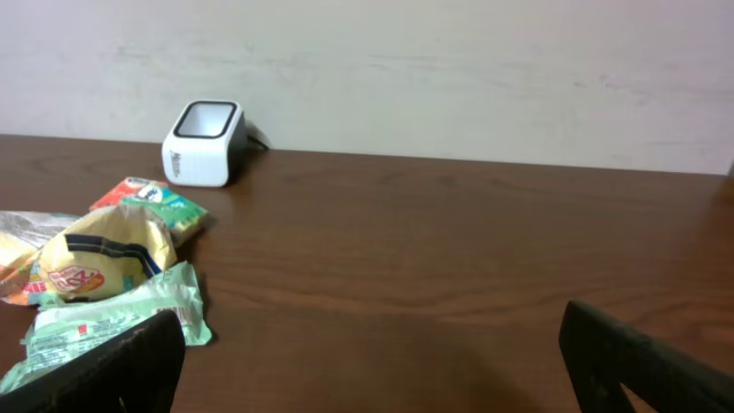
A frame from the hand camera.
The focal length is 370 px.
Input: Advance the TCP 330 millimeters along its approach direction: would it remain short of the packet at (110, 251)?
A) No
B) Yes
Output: A
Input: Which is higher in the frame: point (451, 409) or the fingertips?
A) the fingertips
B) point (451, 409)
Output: A
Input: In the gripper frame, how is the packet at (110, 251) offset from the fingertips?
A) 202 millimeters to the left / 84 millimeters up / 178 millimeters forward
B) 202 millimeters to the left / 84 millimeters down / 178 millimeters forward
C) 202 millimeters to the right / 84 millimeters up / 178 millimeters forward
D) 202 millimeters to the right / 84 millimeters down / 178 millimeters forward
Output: B
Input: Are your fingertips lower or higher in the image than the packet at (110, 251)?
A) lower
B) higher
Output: A
